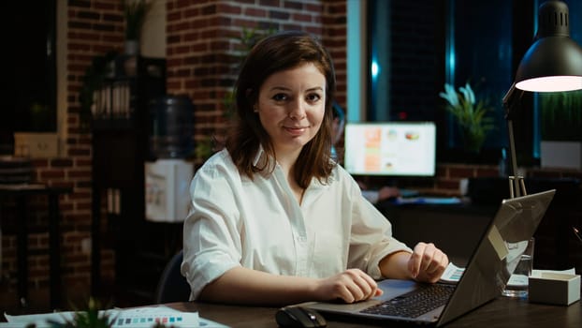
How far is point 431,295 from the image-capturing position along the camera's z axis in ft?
5.39

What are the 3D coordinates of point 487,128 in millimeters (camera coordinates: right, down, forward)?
(1126, -201, 4703)

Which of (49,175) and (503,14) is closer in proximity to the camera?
(503,14)

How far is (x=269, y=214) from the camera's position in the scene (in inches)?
72.9

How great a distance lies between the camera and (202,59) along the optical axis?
16.4 ft

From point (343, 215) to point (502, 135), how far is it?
2.98m

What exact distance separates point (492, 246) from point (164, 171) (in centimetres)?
371

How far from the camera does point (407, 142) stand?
15.4ft

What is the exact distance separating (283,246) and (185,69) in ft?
11.4

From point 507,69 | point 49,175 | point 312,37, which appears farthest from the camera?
point 49,175

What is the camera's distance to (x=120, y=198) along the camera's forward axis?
5.48 meters

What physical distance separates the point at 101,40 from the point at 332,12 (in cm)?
186

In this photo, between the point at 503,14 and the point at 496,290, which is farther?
the point at 503,14

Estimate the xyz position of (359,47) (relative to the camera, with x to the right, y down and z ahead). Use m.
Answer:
(0.45, -0.77, 5.44)

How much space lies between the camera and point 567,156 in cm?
401

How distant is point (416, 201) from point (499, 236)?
2.89 m

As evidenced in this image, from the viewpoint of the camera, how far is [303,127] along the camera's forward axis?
1824mm

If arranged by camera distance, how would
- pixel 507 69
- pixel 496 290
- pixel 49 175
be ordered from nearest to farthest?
pixel 496 290
pixel 507 69
pixel 49 175

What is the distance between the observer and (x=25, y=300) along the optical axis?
5031 millimetres

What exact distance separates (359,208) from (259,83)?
409 mm

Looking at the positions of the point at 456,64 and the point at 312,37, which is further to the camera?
the point at 456,64

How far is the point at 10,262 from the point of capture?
230 inches

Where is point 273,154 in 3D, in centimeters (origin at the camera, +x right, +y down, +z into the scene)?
(-4, -2, 189)
